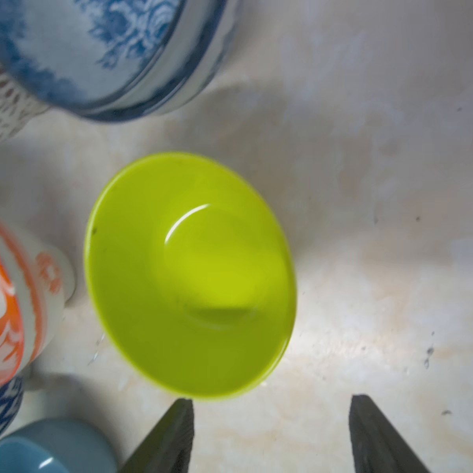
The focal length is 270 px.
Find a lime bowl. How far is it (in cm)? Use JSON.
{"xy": [190, 268], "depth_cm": 16.4}
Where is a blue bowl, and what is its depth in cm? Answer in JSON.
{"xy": [56, 445], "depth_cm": 20.3}
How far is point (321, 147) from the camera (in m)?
0.140
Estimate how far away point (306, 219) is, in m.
0.150
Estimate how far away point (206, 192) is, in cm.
14.7
